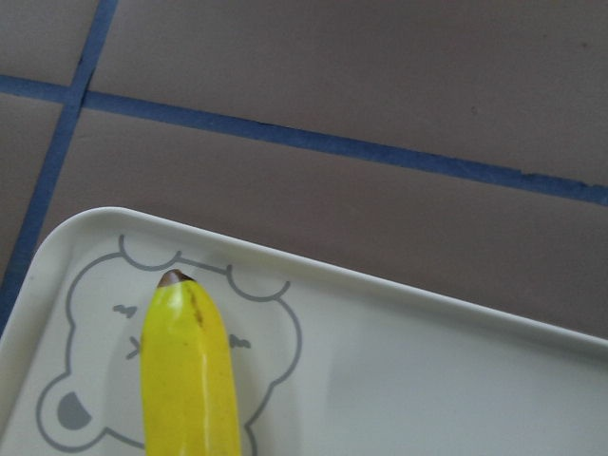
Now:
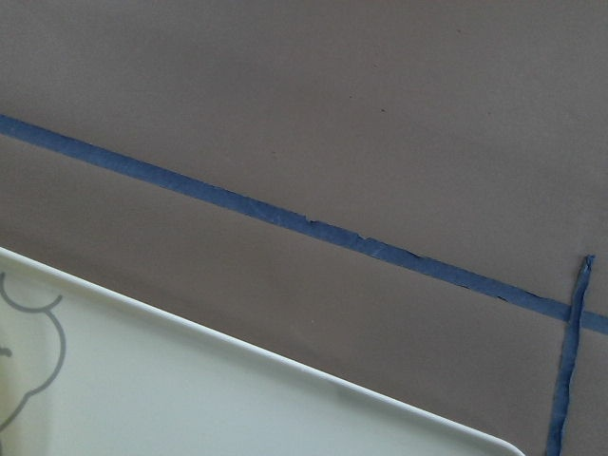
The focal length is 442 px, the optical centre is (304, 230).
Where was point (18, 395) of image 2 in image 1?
[263, 386]
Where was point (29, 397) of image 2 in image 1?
[275, 386]
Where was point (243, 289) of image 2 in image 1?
[469, 256]
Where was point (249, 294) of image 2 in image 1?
[476, 261]
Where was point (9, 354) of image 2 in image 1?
[248, 346]
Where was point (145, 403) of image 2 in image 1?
[391, 384]
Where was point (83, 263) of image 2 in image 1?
[301, 247]
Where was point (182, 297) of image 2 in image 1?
[407, 271]
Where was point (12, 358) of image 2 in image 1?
[252, 350]
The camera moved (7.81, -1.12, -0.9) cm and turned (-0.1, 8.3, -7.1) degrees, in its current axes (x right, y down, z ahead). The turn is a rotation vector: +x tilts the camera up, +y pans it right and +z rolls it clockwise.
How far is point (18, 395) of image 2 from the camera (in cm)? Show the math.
In image 1: (263, 386)
Lens distortion: small
With the camera's turn undone = (263, 386) rotated by (0.1, -8.3, 7.1) degrees = (178, 379)
Parallax in x = 178 - 18 = 160 px
Pixels from centre = 178 - 304 = -126 px
Depth = (focal length * move right - pixels from centre * move ahead) / parallax = (442 * 7.81 - (-126) * (-0.9)) / 160 = (3452.02 - 113.4) / 160 = 3338.62 / 160 = 20.9 cm
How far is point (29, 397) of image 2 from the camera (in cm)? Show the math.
In image 1: (275, 386)
Lens distortion: small
With the camera's turn undone = (275, 386) rotated by (0.1, -8.3, 7.1) degrees = (190, 380)
Parallax in x = 190 - 29 = 161 px
Pixels from centre = 190 - 304 = -114 px
Depth = (focal length * move right - pixels from centre * move ahead) / parallax = (442 * 7.81 - (-114) * (-0.9)) / 161 = (3452.02 - 102.6) / 161 = 3349.42 / 161 = 20.8 cm
